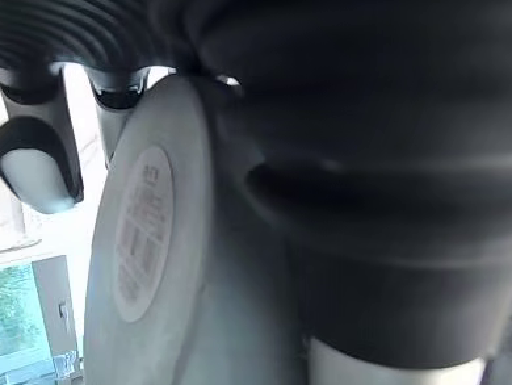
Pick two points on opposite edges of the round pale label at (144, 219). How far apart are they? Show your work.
Actual span ≈ 3.9 cm
Edge pixels: (128, 321), (157, 147)
Span in the image = √((157 - 128)² + (321 - 147)²) = 176 px
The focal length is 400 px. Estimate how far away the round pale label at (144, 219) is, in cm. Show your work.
Distance from the camera = focal length · actual span / span in the image = 400 · 3.9 / 176 = 8.9 cm
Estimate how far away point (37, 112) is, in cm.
10.7
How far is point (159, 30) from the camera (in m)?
0.07
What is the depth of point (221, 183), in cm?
6.9
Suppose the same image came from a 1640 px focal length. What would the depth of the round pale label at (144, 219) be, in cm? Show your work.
Distance from the camera = focal length · actual span / span in the image = 1640 · 3.9 / 176 = 36.3 cm
